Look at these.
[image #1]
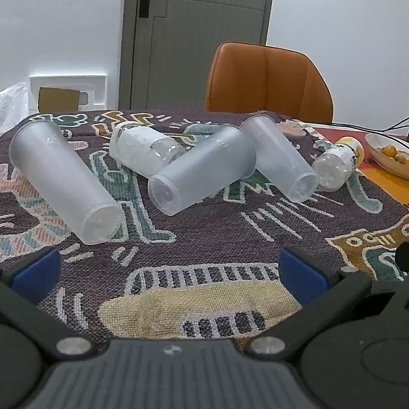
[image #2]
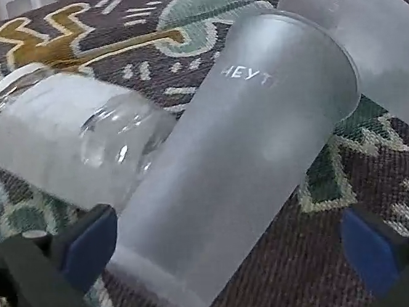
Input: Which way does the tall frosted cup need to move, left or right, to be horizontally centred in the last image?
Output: Left
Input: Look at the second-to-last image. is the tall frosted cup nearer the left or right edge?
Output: Left
